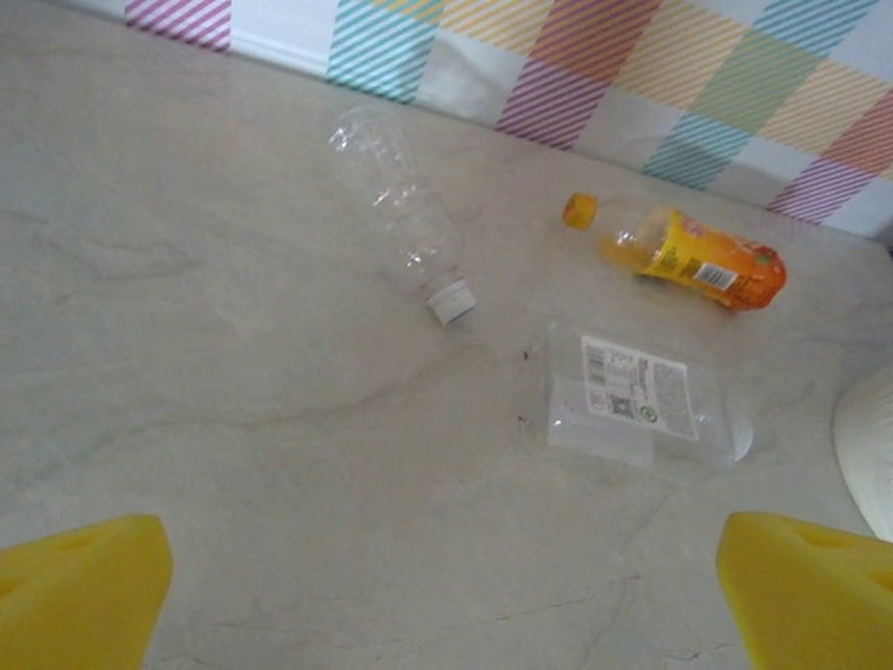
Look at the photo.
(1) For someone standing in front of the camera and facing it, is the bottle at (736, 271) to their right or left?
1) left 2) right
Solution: 1)
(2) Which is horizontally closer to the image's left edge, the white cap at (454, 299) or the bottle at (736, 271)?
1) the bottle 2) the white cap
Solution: 2)
